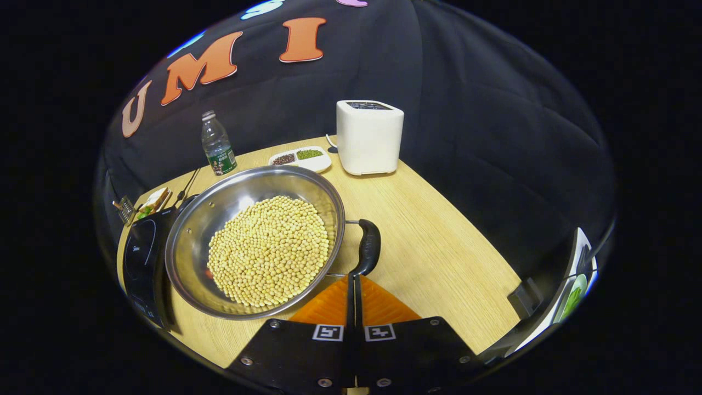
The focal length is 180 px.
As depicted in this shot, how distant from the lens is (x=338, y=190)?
0.343 metres

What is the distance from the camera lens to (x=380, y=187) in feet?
1.129

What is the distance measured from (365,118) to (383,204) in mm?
179

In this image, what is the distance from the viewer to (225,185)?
24.5cm

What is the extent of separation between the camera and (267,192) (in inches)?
10.90

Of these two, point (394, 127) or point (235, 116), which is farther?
point (235, 116)

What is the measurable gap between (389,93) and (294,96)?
37.8cm

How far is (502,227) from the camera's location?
1.641 feet

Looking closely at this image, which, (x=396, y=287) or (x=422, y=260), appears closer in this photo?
(x=396, y=287)

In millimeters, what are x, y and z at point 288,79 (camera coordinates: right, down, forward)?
(-231, -503, 463)

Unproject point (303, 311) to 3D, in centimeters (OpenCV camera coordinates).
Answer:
(-2.9, 7.5, 8.3)

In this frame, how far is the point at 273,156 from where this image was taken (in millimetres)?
447

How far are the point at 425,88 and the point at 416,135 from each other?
10.20 inches

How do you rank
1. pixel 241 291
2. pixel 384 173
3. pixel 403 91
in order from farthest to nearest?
pixel 403 91
pixel 384 173
pixel 241 291

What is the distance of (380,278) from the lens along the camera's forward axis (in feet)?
0.623

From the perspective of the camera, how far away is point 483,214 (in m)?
0.567

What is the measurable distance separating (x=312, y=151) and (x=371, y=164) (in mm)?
203

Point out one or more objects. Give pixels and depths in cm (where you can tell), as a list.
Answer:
- steel pot [186,241]
- wooden table [439,258]: 20.7 cm
- water bottle [218,144]
- black induction cooktop [140,258]
- white box appliance [368,137]: 31.1 cm
